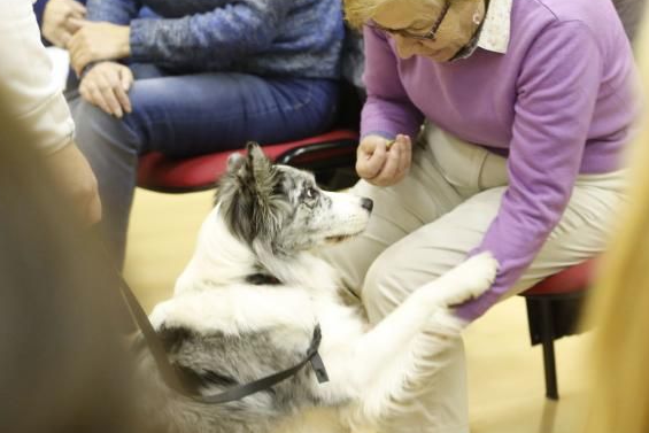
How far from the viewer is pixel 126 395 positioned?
48 centimetres

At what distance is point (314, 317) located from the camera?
2.07 meters

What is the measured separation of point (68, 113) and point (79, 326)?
1422 mm

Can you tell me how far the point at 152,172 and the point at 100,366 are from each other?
2194 millimetres

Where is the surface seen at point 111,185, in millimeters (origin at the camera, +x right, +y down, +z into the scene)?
(-487, -70, 2519)

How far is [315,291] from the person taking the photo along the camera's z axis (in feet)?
7.07

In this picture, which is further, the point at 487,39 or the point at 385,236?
the point at 385,236

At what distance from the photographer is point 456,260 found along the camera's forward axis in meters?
2.02

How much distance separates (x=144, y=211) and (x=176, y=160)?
1.68 m

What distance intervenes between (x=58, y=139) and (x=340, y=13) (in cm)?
108

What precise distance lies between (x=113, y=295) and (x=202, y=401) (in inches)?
55.1

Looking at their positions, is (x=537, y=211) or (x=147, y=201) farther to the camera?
(x=147, y=201)

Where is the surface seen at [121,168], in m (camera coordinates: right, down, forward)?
(-0.47, -0.11, 2.53)

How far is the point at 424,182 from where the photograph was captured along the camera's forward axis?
223cm

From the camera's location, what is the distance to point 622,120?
202cm

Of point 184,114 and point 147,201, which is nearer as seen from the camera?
point 184,114

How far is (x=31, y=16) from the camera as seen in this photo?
173 cm

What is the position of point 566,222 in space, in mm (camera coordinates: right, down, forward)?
(459, 10, 2004)

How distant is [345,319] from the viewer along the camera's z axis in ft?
6.94

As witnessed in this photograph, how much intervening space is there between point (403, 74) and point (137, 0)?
0.96 m

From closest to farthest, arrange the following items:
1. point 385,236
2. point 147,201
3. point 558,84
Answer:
point 558,84 < point 385,236 < point 147,201

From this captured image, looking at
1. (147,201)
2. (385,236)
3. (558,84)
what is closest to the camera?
(558,84)

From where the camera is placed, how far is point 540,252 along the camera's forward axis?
2016mm
